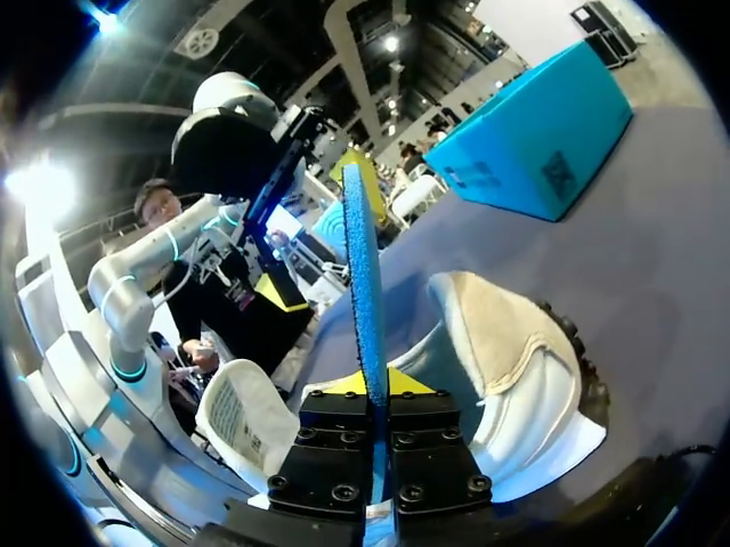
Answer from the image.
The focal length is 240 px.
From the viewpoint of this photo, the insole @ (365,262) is 8.2 cm away.
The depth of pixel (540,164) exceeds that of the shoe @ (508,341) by 12.4 cm.
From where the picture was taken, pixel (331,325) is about 71.3 cm away.
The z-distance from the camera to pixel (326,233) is 319.2 cm.
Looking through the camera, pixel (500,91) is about 40.4 cm away.
